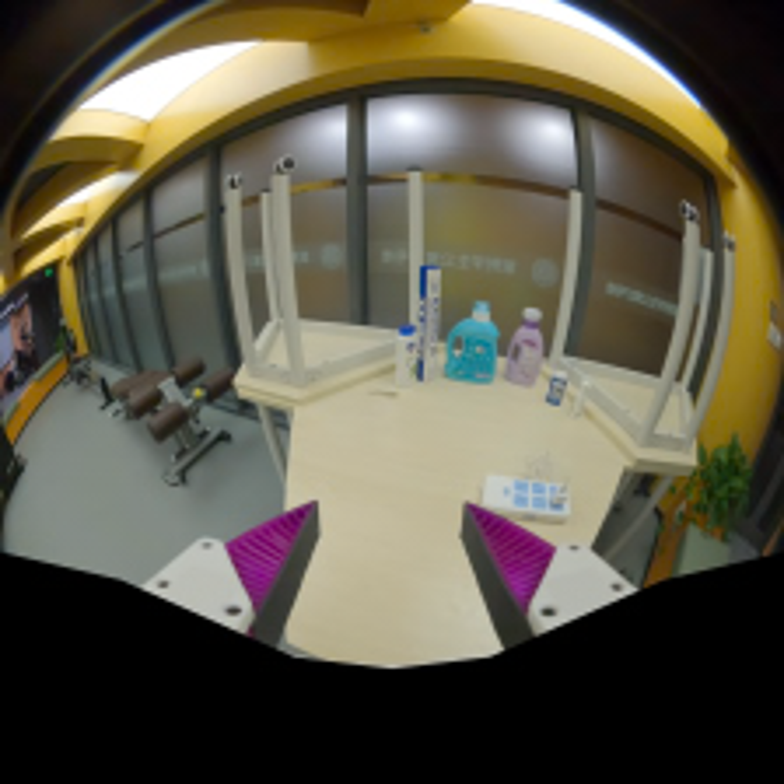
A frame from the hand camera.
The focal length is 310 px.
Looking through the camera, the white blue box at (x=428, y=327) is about 962 millimetres away.
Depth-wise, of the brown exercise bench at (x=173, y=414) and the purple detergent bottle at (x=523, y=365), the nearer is the purple detergent bottle.
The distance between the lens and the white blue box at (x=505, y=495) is 589 millimetres.
